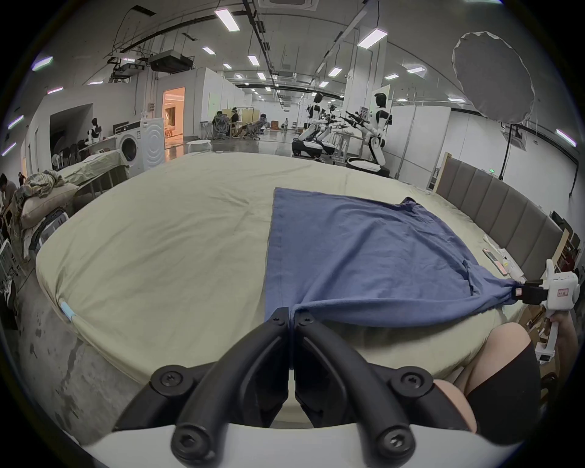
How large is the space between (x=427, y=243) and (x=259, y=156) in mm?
925

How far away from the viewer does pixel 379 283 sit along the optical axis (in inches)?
9.21

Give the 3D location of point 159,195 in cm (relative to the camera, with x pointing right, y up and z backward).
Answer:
(-39.2, 11.6, -40.6)

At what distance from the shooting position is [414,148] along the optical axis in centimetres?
254.9

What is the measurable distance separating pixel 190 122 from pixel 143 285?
25.707 ft

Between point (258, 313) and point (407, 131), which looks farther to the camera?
point (407, 131)

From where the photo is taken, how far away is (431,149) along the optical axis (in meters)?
2.08

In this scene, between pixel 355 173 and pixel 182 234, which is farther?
pixel 355 173

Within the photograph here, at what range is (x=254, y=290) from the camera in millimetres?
210

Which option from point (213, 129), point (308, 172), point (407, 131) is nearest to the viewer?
point (308, 172)

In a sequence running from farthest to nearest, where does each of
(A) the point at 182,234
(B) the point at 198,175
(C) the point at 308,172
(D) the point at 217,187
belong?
(C) the point at 308,172 → (B) the point at 198,175 → (D) the point at 217,187 → (A) the point at 182,234

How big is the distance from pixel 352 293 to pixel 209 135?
24.771 feet

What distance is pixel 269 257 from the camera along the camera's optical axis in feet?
0.86

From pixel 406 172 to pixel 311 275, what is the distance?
3738 millimetres

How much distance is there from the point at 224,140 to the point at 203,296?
6853mm

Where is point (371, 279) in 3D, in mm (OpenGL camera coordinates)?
(119, -68, -240)

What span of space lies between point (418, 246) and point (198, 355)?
1.500 feet

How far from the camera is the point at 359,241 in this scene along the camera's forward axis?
31.3cm

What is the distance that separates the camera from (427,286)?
0.784 feet

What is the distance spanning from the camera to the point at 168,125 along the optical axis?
5.18 meters

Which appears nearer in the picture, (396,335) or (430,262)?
(396,335)

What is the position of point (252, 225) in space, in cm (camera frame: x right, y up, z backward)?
(-7.7, 1.7, -33.1)

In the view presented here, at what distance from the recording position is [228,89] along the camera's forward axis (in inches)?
220.92
